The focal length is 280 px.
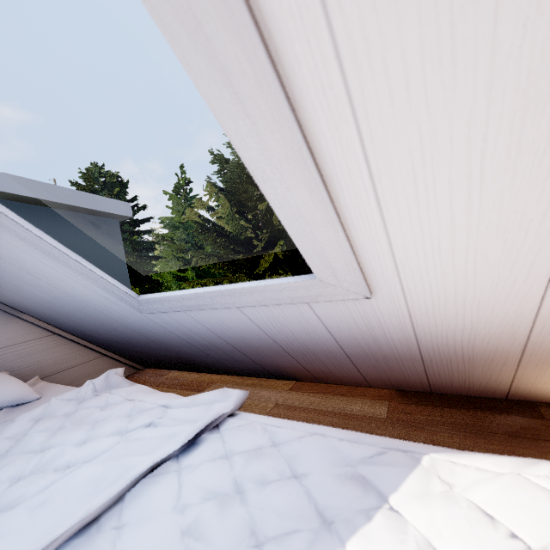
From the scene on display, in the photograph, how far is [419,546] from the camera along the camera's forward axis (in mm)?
343

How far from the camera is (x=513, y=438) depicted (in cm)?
81

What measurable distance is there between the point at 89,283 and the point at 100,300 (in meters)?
0.14

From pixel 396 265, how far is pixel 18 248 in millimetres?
1060

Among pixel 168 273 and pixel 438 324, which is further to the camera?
pixel 168 273

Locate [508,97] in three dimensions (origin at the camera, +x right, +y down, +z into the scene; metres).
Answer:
(0.24, -0.19, 0.29)

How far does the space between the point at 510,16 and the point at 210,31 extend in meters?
0.28

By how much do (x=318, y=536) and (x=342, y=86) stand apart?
0.57 meters

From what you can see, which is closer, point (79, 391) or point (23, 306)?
point (79, 391)

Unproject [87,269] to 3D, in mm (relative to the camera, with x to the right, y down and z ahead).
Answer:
(-558, -17, 818)

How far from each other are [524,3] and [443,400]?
3.83 feet

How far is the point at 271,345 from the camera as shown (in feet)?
3.46

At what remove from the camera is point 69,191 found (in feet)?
5.34

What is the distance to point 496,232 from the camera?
1.40 ft

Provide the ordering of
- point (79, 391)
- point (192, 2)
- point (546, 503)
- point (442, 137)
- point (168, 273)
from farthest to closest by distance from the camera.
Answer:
1. point (168, 273)
2. point (79, 391)
3. point (546, 503)
4. point (442, 137)
5. point (192, 2)

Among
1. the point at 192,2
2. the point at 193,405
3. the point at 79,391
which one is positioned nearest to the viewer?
the point at 192,2

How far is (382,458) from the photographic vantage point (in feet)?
1.63

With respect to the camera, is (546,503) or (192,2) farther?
(546,503)

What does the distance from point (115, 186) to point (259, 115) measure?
43.8 m

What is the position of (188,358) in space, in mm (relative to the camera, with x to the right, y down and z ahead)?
(-476, 462, 1516)

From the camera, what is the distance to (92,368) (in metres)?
1.74

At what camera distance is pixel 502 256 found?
463 mm

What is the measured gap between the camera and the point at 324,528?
385mm
